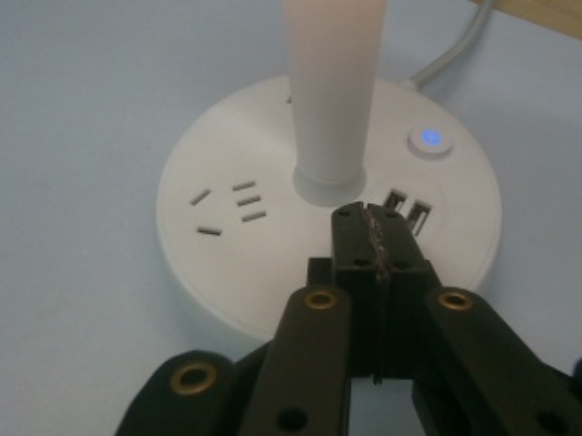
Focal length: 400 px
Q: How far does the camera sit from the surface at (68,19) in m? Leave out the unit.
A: 0.243
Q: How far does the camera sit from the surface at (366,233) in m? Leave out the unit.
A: 0.089
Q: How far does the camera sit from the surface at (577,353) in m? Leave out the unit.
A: 0.124
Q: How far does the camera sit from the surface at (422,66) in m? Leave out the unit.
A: 0.209
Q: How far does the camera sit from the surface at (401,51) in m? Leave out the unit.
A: 0.217
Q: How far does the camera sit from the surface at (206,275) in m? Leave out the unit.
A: 0.116
